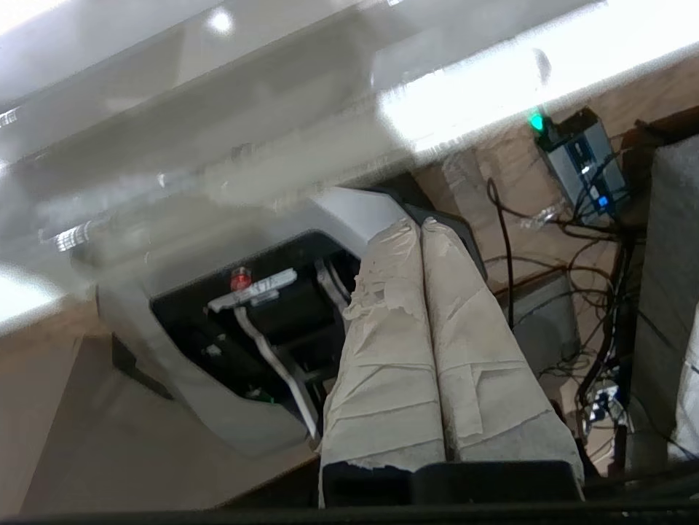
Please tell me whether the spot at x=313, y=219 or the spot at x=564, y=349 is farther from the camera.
The spot at x=564, y=349
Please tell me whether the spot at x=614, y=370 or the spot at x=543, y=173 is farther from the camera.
The spot at x=614, y=370
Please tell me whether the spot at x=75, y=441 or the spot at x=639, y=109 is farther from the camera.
The spot at x=75, y=441
